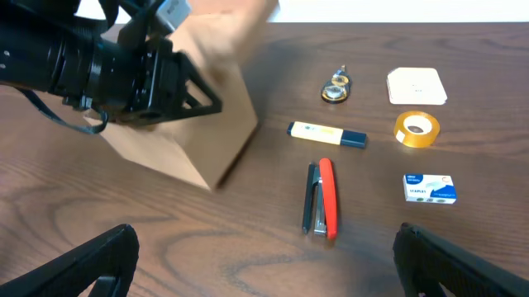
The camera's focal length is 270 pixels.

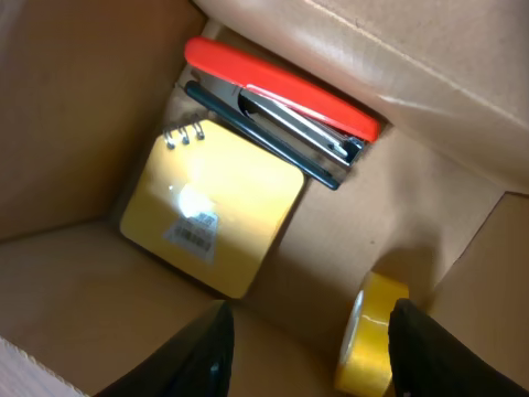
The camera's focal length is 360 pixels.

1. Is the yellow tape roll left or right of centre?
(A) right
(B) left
A
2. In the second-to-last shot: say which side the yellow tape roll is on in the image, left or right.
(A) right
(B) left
A
